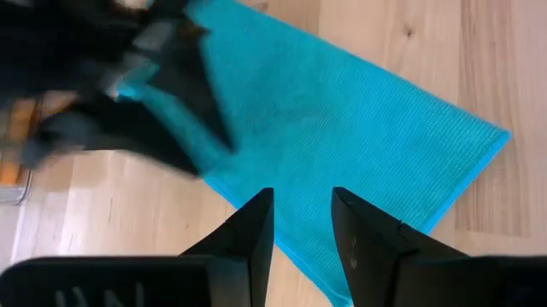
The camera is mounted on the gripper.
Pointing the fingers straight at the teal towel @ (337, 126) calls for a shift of 3.4 cm right and 0.7 cm up.
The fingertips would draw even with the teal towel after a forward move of 9.9 cm.
